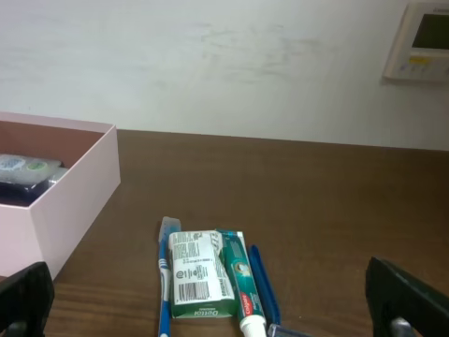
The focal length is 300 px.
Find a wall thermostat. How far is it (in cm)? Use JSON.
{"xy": [441, 29], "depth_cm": 51.9}
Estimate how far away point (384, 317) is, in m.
0.078
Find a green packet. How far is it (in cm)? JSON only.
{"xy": [202, 296], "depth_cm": 25.3}
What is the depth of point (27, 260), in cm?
26.7
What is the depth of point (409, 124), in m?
0.612
